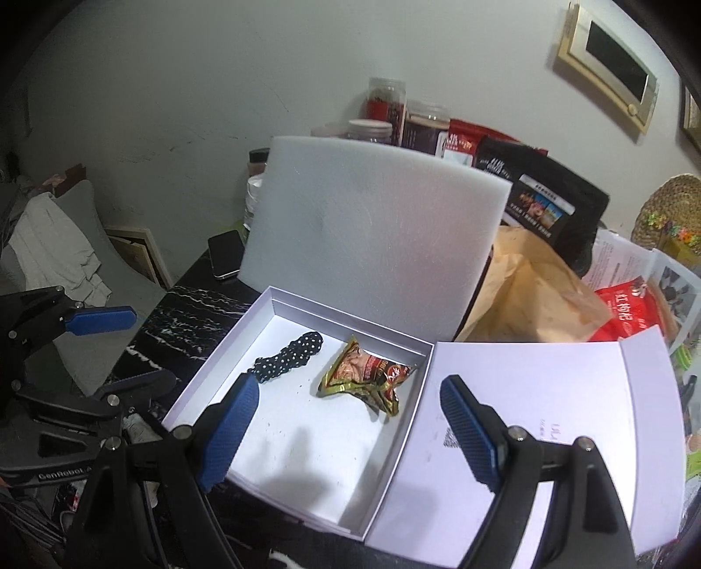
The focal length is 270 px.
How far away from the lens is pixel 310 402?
11.18 inches

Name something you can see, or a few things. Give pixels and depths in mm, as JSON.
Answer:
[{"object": "white foam sheet", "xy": [373, 236], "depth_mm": 278}, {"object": "phone", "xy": [225, 254], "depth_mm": 448}, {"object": "brown paper bag", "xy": [525, 288], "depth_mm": 234}, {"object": "shallow white box", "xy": [350, 314], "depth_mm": 304}, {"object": "black polka-dot scrunchie", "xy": [289, 356], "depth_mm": 300}, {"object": "crumpled snack packet", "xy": [363, 374], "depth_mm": 267}]

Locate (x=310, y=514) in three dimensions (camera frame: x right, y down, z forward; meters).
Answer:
(-0.037, 0.204, 0.199)

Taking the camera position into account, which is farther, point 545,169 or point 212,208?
point 212,208

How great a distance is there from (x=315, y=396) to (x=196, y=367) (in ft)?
0.528

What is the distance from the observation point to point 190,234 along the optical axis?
2.119 ft

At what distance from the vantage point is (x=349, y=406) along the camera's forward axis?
0.284m

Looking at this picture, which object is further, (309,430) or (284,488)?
(309,430)

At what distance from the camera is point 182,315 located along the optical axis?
358mm

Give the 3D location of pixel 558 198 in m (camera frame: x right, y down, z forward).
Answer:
(0.208, -0.103, 0.192)

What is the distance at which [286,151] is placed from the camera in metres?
0.316

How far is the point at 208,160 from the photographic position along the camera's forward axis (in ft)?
1.570

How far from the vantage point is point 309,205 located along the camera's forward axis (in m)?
0.314

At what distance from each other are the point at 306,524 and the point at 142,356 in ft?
1.019

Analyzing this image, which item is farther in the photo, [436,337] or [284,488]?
[436,337]

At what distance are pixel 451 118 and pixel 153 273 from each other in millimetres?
1000

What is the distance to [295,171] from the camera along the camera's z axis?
31.4 cm

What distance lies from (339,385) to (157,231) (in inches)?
30.99
